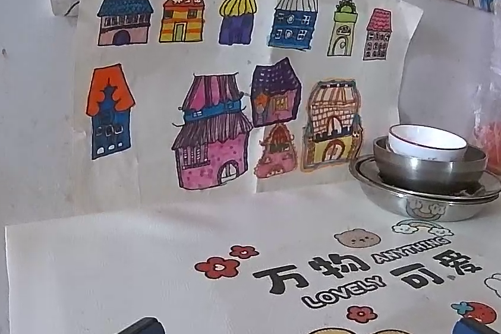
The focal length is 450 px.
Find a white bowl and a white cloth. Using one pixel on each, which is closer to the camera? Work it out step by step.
White bowl: pixel (447, 150), depth ≈ 43.2 cm
White cloth: pixel (84, 278), depth ≈ 28.0 cm
Comparison: 28.0 < 43.2
Answer: white cloth
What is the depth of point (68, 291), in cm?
26.4
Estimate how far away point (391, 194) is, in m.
0.421
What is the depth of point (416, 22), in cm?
48.9
